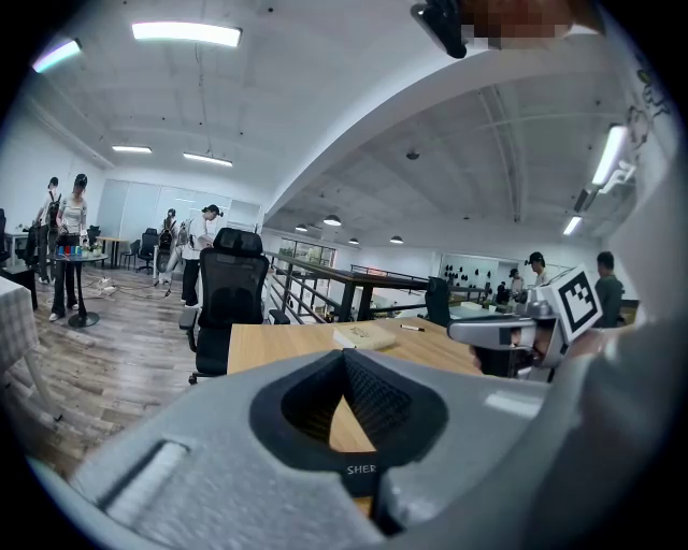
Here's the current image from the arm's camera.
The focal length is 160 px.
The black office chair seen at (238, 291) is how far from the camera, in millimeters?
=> 1078 millimeters
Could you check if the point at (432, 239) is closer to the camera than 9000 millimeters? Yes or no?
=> Yes
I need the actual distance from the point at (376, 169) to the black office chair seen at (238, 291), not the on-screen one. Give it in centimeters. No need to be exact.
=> 420 centimeters
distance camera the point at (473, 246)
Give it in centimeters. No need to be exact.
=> 497 centimeters
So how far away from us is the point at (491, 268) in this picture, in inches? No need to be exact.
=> 191 inches
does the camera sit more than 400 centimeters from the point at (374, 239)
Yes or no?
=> Yes
